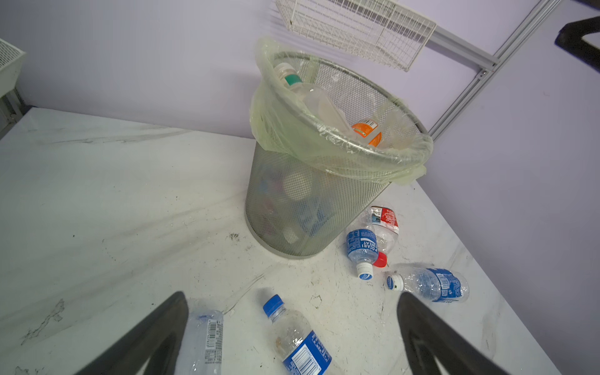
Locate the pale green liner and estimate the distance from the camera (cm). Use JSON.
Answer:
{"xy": [292, 136], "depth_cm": 24.3}

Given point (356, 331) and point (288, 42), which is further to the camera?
point (288, 42)

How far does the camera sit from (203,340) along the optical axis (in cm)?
26.2

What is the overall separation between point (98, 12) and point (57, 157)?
0.270m

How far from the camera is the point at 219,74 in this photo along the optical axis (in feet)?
1.704

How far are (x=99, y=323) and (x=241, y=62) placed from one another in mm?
522

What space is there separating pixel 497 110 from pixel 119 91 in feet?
3.475

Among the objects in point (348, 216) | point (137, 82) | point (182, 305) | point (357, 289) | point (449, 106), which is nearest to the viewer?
point (182, 305)

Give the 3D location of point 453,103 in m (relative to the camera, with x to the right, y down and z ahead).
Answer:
(0.565, -0.272, 0.753)

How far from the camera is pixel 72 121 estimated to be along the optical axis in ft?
1.520

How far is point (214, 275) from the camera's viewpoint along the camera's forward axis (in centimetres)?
36.2

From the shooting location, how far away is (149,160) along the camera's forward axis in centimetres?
46.5

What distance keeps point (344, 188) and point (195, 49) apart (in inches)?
17.77

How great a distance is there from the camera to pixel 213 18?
1.442 feet

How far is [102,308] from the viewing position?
287 mm

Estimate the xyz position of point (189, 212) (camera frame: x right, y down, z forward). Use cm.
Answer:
(-21.0, 5.1, 42.1)

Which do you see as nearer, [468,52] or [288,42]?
[288,42]

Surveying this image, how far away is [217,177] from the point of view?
499 millimetres
